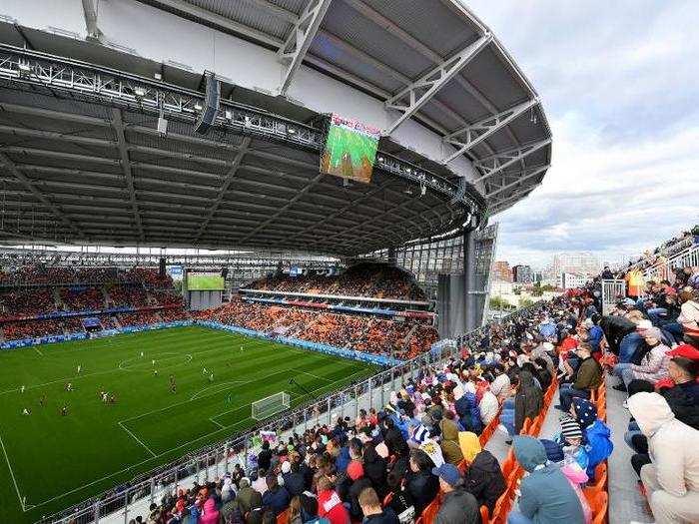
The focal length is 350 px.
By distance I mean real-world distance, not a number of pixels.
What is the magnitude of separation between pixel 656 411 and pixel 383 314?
130ft

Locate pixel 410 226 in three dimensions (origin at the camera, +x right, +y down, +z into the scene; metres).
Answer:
(5.96, -3.49, 34.41)

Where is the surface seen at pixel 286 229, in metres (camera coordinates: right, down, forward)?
(-6.18, -3.21, 34.53)

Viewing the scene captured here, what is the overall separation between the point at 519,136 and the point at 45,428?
29.2 m

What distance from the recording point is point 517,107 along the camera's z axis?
1522 centimetres

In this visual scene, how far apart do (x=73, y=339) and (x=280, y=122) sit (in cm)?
4452

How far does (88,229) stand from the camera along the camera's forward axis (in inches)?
1250

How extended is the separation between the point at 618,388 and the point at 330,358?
92.2 feet

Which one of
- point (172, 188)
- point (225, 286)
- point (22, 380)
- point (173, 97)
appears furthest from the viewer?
point (225, 286)

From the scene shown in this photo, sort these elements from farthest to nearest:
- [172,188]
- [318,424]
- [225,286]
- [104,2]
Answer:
1. [225,286]
2. [172,188]
3. [318,424]
4. [104,2]

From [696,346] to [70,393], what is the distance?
30.9 m

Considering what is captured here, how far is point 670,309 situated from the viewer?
7770mm

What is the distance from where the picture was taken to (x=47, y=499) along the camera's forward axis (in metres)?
12.6

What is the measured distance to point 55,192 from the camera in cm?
2127

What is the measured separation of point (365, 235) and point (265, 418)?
23621 mm

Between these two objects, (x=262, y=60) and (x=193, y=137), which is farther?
(x=193, y=137)

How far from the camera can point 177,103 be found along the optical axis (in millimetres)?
11227

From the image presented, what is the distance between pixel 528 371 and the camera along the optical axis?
6.31 meters

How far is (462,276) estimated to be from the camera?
106 feet

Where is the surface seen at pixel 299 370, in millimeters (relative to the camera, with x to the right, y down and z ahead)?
(-4095, 8840, 28781)

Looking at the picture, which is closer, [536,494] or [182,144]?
[536,494]

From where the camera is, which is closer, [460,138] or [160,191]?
[460,138]

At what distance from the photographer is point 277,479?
682cm
